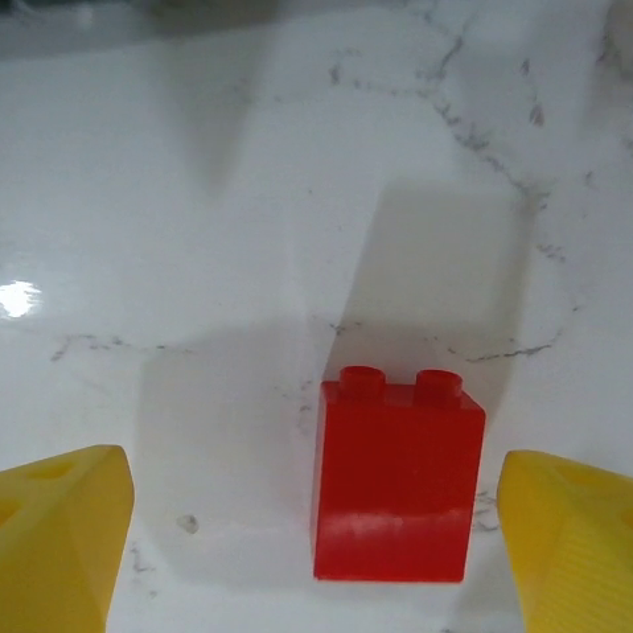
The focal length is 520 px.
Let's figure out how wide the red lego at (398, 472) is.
Around 3.2cm
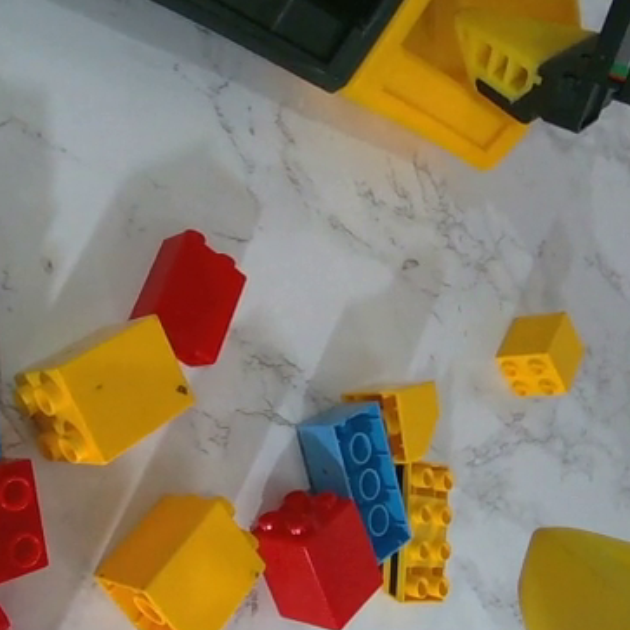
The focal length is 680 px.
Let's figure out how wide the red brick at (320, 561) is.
Around 4.3cm
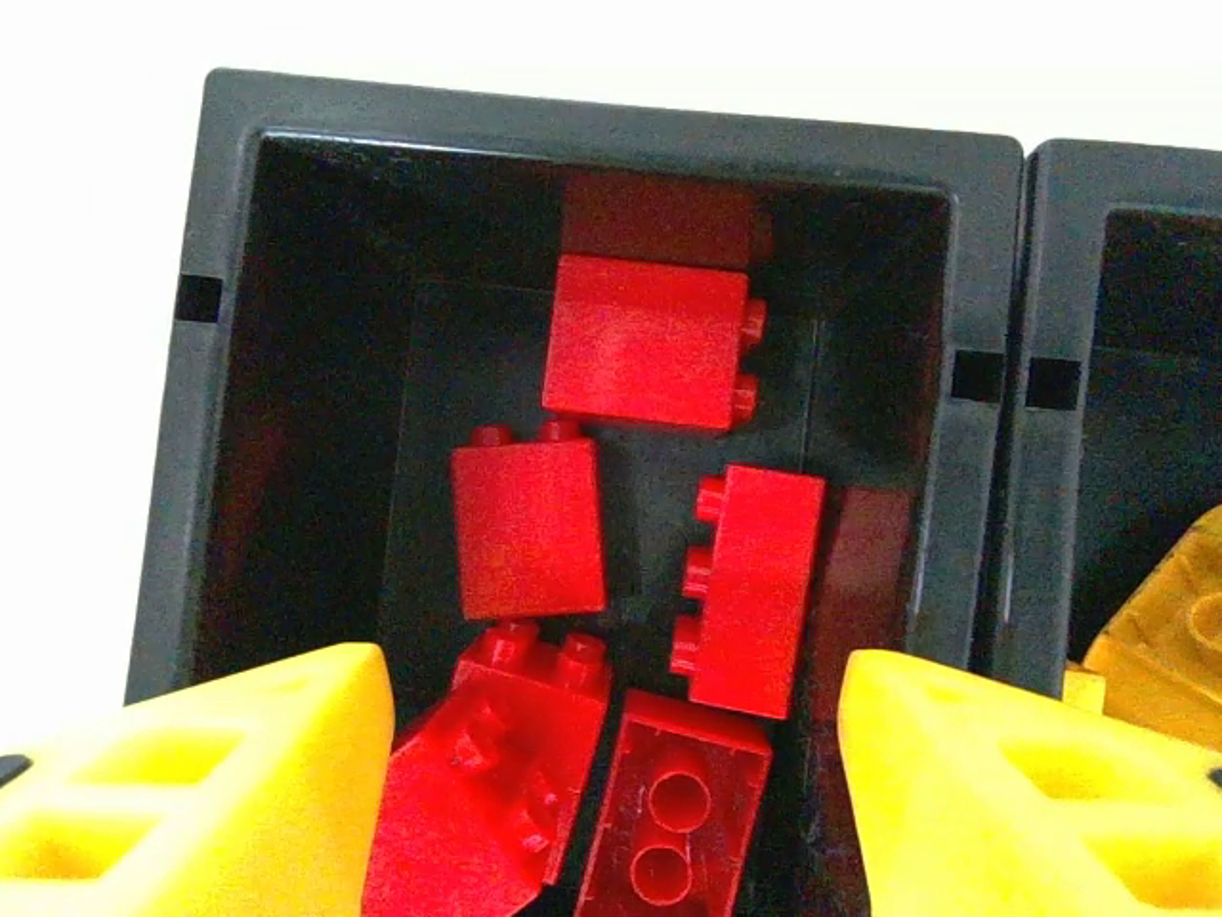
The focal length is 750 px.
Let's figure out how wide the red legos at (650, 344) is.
Around 3.8cm
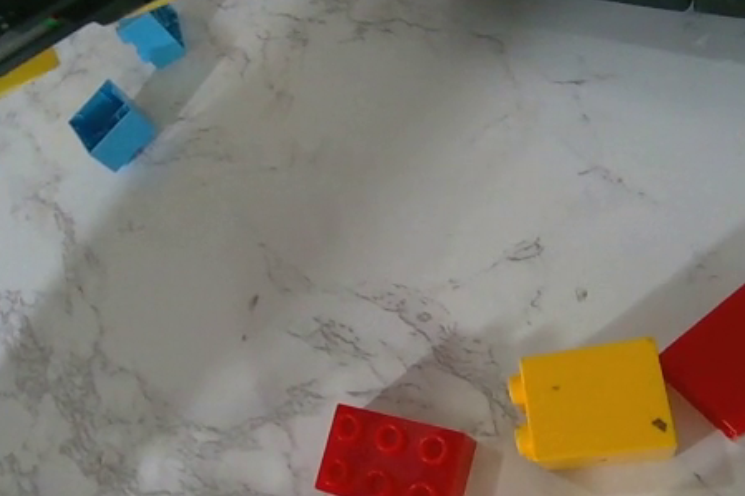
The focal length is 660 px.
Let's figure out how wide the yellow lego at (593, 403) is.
Around 3.9cm
